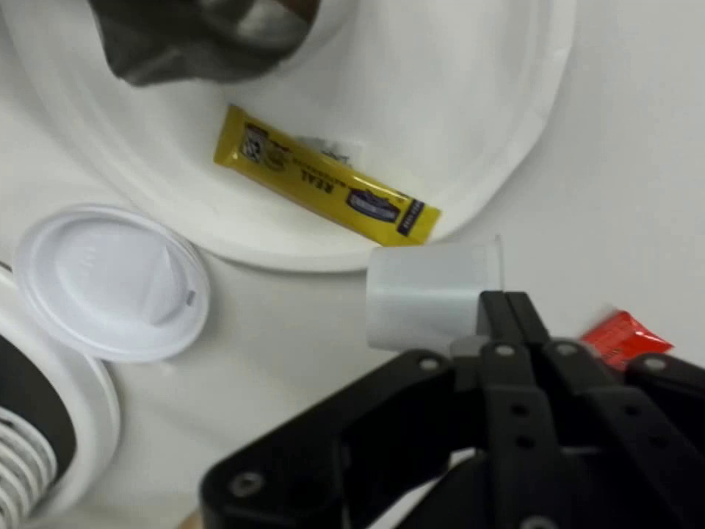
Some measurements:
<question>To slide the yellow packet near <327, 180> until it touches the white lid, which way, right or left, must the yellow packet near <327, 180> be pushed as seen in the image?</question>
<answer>left</answer>
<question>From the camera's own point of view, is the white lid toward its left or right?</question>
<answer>left</answer>
